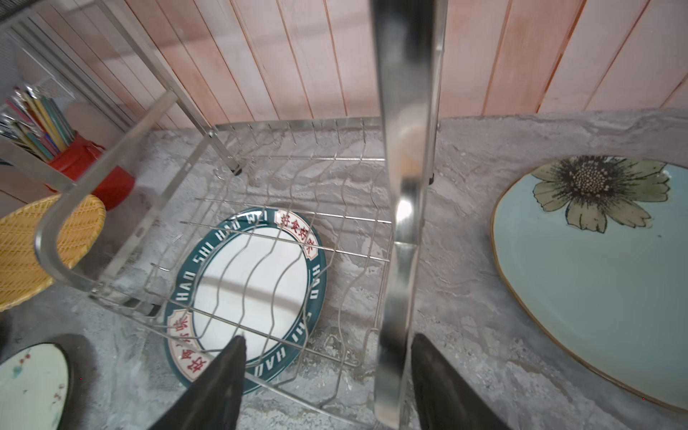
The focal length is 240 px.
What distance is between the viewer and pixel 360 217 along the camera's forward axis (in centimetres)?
30.1

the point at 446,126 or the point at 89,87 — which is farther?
the point at 89,87

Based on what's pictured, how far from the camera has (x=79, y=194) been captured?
23.3 cm

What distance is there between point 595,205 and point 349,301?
0.826 ft

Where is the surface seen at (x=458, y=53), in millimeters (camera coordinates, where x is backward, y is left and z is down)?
(-313, -172, -193)

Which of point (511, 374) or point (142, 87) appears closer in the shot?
point (511, 374)

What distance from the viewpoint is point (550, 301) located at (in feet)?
0.674

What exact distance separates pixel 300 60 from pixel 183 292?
36.1cm

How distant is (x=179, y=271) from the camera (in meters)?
0.309

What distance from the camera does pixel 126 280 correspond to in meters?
0.361

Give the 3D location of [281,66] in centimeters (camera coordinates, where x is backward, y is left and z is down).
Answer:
(-40.6, 7.8, -22.9)

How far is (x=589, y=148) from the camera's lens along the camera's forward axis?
0.269m

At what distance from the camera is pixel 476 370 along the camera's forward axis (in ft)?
0.642

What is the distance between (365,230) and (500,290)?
0.462 ft

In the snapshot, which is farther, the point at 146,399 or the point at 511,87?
the point at 511,87

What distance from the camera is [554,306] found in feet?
0.667

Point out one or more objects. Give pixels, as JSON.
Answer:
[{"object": "dish rack", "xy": [404, 167]}]

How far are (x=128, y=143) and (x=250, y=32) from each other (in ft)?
0.805
